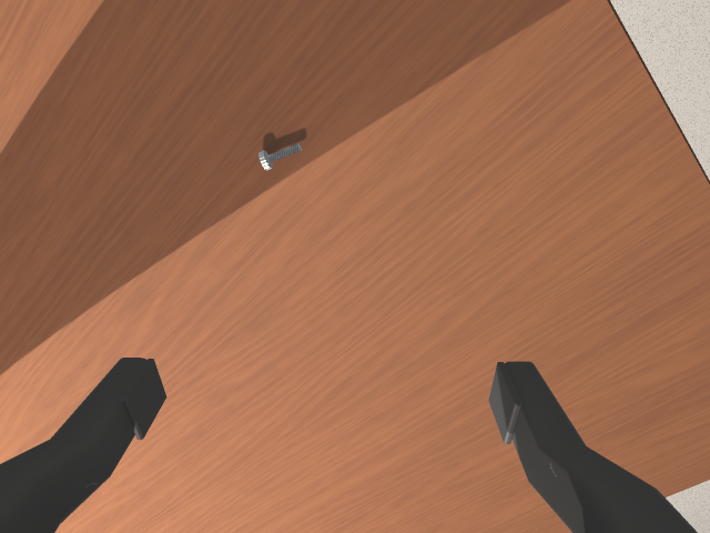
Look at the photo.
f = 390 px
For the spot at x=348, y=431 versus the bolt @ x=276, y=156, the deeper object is the spot at x=348, y=431.
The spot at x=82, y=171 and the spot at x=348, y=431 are 308mm apart.
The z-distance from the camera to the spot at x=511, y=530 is 452mm.
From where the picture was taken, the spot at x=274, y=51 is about 225mm away.
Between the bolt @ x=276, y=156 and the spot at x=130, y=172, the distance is 103mm.
